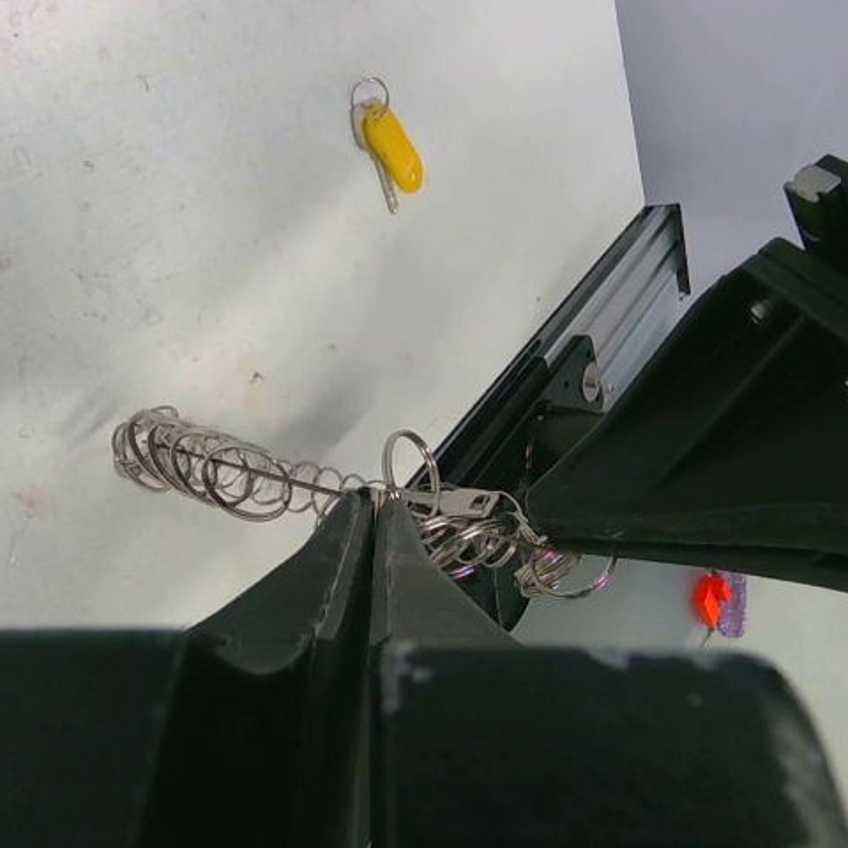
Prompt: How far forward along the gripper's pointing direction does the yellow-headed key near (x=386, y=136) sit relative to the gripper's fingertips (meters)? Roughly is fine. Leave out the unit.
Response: 0.24

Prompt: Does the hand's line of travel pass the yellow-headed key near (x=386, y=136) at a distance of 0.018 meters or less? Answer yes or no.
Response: No.

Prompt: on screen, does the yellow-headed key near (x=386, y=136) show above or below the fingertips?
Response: Above.

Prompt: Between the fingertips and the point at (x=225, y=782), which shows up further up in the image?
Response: The fingertips.

